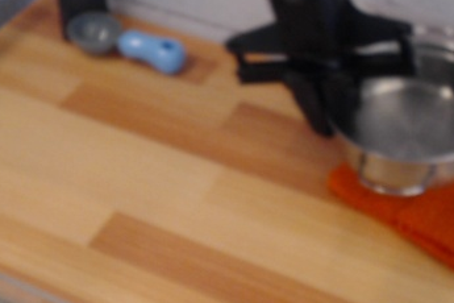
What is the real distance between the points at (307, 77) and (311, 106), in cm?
2.0
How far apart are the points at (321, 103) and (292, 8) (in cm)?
7.1
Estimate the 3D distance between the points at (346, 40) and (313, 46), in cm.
1.7
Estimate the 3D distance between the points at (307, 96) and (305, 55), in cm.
2.9
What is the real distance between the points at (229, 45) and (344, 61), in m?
0.064
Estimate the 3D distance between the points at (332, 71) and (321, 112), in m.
0.031
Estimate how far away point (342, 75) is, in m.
0.424
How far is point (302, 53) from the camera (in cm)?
42.0
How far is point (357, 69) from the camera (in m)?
0.427
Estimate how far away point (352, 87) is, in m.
0.428
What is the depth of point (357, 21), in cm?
42.3
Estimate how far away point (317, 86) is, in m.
0.448
